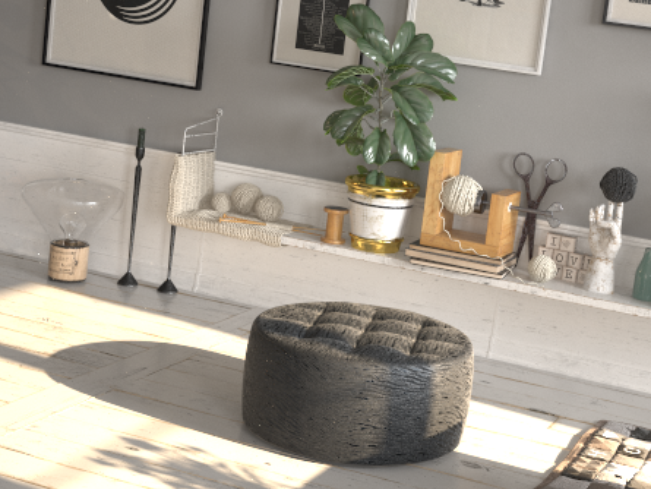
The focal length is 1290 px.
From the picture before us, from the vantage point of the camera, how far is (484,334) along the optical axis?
527 cm

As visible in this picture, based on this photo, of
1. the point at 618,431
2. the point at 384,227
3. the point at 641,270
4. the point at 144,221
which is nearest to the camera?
the point at 618,431

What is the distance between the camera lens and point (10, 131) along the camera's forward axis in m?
6.11

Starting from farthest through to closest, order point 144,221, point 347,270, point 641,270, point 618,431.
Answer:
point 144,221 → point 347,270 → point 641,270 → point 618,431

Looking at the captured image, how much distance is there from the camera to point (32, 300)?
539cm

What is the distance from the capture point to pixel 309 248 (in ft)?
17.1

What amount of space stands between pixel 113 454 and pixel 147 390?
1.94 ft

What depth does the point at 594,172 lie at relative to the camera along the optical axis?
4984 millimetres

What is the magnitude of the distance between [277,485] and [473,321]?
1.75 m

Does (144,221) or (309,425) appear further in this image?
(144,221)

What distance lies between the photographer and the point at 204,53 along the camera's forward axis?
5627 mm

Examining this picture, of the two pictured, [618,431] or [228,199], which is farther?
[228,199]

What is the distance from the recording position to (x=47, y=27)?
19.4 ft

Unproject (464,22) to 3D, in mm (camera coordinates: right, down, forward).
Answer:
(553, -884, 5101)

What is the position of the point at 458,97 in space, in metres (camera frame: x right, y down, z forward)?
(0.54, -0.59, 5.18)

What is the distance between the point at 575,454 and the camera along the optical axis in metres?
4.18

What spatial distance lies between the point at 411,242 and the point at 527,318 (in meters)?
0.57

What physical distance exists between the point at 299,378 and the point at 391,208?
1.31 meters

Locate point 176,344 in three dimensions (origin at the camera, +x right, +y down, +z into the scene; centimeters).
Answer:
(-56, 37, 499)

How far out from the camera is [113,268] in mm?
5967

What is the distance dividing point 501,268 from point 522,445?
2.86 ft

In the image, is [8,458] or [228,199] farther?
[228,199]

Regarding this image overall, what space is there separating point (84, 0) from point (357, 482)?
2.93 meters
